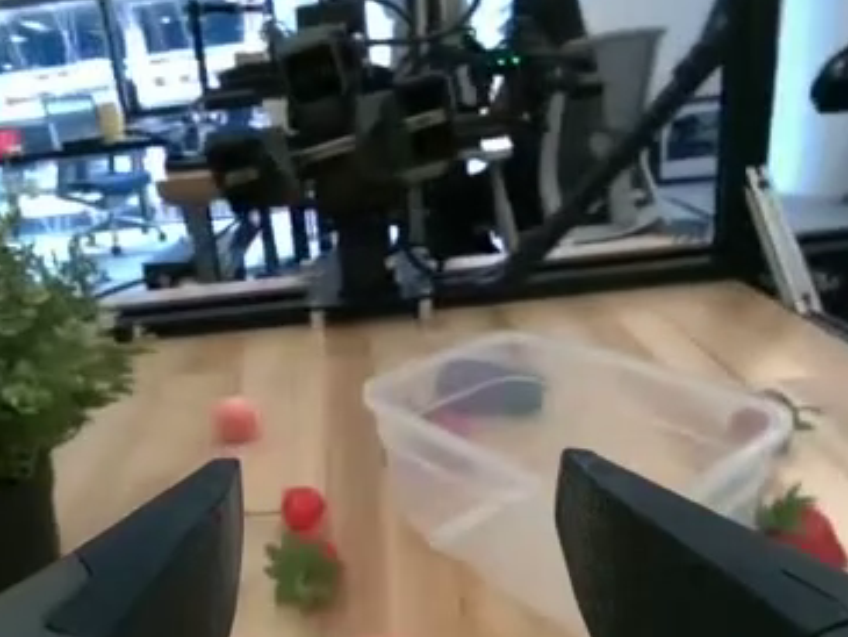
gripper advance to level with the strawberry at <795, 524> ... 19.8 centimetres.
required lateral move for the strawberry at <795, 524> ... Right.
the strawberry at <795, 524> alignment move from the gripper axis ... 20.3 centimetres right, then 13.2 centimetres down.
